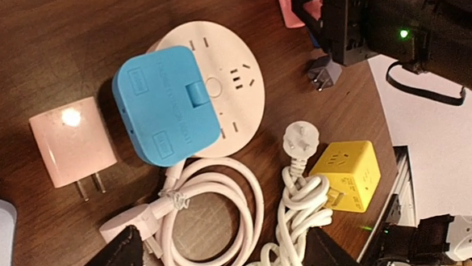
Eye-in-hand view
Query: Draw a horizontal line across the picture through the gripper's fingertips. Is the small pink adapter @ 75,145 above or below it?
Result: Above.
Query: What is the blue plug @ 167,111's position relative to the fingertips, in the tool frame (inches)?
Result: 1.3 in left / 0.7 in up / 2.9 in forward.
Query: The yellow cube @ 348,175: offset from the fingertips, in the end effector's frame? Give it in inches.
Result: 5.0 in right / 3.3 in down / 5.2 in forward.
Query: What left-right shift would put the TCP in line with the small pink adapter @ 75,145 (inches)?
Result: 3.3 in left.
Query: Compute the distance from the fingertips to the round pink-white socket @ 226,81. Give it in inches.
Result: 5.0 in.
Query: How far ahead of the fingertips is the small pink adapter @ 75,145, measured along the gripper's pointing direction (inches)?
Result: 1.9 in.
